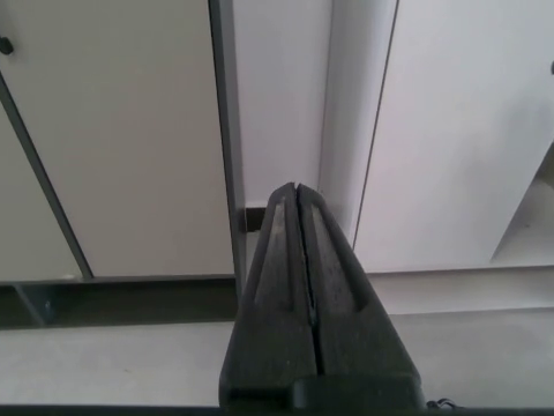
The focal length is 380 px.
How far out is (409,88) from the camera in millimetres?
447

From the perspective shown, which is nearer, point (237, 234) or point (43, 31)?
point (43, 31)

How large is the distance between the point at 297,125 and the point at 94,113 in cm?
41.7

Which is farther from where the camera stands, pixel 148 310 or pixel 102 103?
pixel 148 310

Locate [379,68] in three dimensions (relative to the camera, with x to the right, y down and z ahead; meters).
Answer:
(0.116, -0.158, 0.434)

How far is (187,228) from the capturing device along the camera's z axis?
55.1 centimetres

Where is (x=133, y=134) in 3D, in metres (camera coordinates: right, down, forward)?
(-0.175, -0.089, 0.455)

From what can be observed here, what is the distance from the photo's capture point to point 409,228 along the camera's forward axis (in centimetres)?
58.5

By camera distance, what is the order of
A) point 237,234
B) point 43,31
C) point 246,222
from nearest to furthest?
point 43,31, point 237,234, point 246,222

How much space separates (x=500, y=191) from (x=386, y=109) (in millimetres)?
230

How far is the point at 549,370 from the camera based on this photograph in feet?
2.135

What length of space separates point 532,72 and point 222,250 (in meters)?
0.461

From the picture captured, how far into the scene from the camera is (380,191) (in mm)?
537

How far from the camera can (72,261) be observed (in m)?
0.570

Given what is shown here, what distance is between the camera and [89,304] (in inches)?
26.93

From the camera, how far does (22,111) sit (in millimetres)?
425

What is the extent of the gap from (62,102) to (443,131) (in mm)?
459

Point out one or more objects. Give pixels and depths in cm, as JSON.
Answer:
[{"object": "pale floor", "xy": [498, 358], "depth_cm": 66.4}]
